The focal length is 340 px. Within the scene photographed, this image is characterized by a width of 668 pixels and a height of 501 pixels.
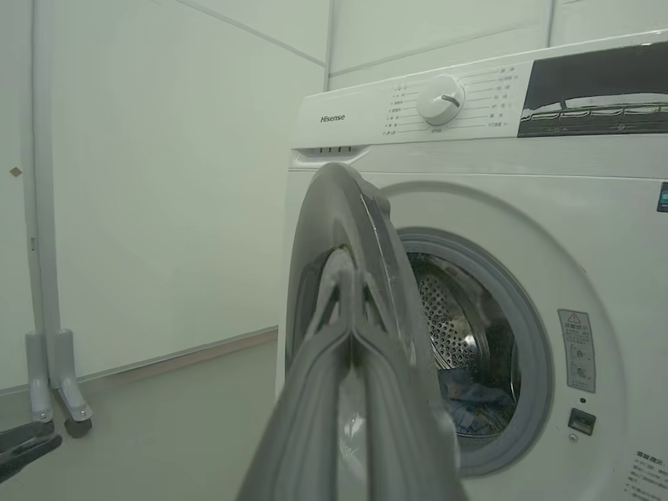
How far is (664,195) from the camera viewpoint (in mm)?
268

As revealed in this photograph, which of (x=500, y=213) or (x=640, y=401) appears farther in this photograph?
(x=500, y=213)

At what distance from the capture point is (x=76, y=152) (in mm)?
1040

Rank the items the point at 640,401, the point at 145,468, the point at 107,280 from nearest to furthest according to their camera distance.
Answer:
1. the point at 640,401
2. the point at 145,468
3. the point at 107,280

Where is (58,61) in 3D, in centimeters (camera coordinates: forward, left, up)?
(100.4, 78.3, 53.8)

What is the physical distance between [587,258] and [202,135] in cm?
128.0

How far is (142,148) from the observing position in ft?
3.799

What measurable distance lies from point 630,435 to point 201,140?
1.369 m

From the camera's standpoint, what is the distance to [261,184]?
1461 mm

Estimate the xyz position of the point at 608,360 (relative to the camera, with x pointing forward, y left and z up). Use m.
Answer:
(0.308, -0.259, -0.103)

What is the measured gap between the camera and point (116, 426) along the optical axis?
3.158ft

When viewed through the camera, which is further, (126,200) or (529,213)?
(126,200)

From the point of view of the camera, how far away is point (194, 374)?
128.1cm

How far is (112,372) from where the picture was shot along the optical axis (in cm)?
112.7

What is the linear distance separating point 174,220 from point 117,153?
264 millimetres

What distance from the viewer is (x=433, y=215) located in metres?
0.428

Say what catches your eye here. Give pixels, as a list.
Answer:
- drum [451, 327]

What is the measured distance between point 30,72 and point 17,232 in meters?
0.441
